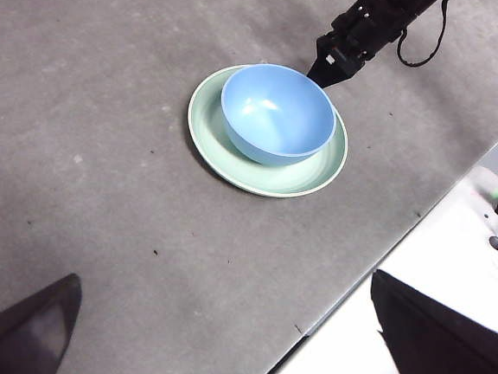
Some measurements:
Tool tip moves 80 centimeters along its heading. Still short of the green plate at pixel [212, 145] afterwards?
no
The green plate at pixel [212, 145] - right of the hand or not?
no
From the tips of the fingers, how far forward along the approach axis is the blue bowl at pixel [277, 111]? In centimetres, please.
Estimated 41.6 centimeters.
Does reaching the blue bowl at pixel [277, 111] mean moving the hand left or right?
Hmm, right.
